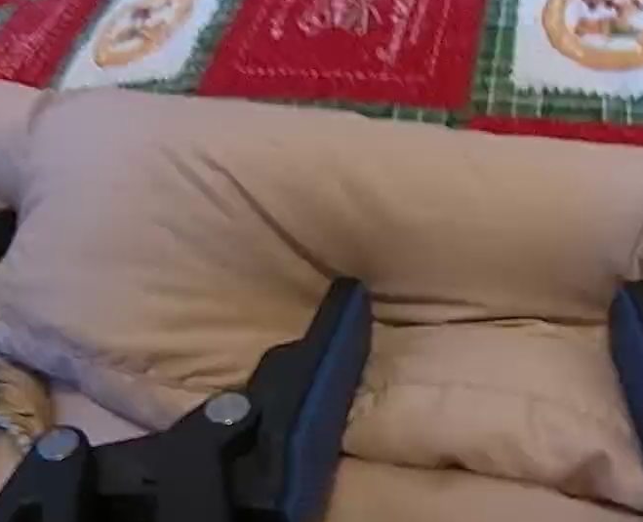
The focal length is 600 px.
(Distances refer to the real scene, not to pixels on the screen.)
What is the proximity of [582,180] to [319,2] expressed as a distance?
142mm

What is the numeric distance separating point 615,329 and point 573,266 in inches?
0.57

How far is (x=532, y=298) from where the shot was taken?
0.353ft

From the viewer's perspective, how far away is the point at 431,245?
11.0cm

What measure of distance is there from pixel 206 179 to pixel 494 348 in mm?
66

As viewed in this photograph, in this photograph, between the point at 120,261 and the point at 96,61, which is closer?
the point at 120,261

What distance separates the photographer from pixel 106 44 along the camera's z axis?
242 mm

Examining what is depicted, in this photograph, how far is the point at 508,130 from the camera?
160 mm

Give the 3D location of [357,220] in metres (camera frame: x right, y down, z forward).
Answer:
(0.007, -0.008, 0.114)

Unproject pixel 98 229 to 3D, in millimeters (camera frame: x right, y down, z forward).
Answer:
(-49, -5, 125)

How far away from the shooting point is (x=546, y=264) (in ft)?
0.343

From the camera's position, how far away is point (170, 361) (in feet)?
0.385

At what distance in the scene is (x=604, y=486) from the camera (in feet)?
0.269

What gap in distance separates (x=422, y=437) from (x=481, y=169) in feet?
0.167

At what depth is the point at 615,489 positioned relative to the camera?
8.1cm

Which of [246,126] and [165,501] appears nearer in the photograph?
[165,501]

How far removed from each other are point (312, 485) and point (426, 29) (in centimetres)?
15.5

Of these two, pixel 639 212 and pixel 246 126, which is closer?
pixel 639 212

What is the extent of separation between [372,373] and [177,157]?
6.0cm

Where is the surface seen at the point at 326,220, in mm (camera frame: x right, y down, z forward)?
(1, -8, 116)

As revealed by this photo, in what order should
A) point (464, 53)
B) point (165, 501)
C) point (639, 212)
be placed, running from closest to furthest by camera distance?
point (165, 501) → point (639, 212) → point (464, 53)

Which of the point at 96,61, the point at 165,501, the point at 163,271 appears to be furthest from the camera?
the point at 96,61

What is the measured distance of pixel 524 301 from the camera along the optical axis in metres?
0.108
